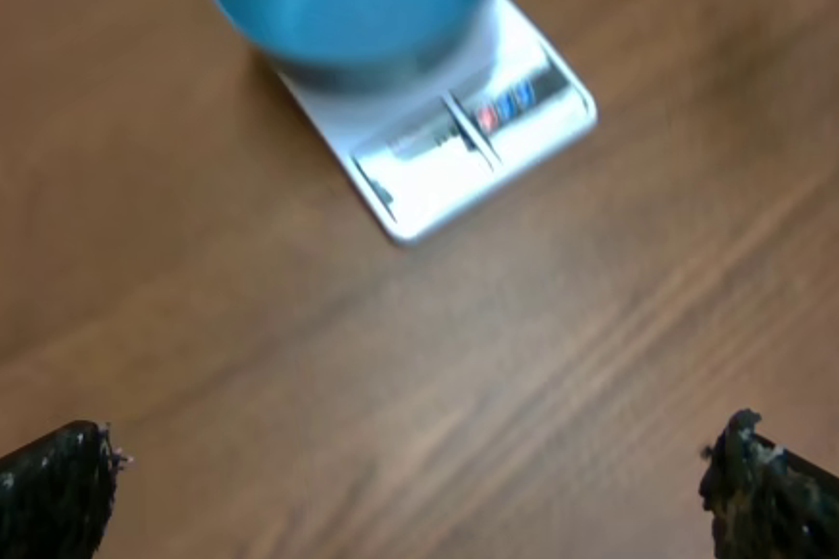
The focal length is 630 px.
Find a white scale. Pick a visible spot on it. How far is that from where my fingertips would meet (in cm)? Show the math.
Where the fingertips would meet: at (412, 457), depth ~ 9.5 cm
White scale: at (436, 139), depth ~ 38.0 cm
Forward = object depth - fingertip depth = 38.0 - 9.5 = 28.5 cm
Right of the fingertips ~ 1.2 cm
Down from the fingertips ~ -9.2 cm
Total distance = sqrt(forward**2 + right**2 + down**2) = sqrt(28.5**2 + 1.2**2 + (-9.2)**2) = 30.0 cm
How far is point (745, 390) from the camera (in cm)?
33.3
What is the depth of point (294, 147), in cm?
40.9
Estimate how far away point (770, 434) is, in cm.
32.4
